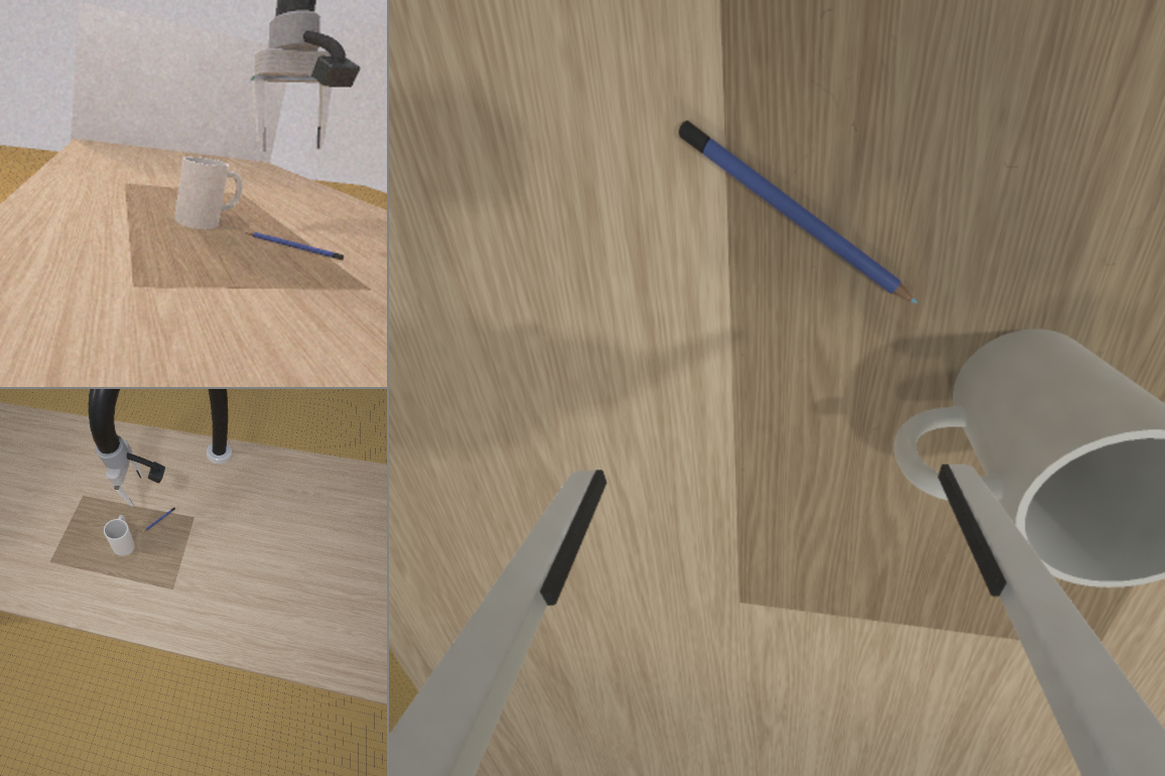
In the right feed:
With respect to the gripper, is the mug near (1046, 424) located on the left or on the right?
That's right.
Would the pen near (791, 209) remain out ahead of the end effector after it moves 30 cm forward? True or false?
False.
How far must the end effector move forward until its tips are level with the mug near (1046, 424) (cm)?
About 3.6 cm, forward only.
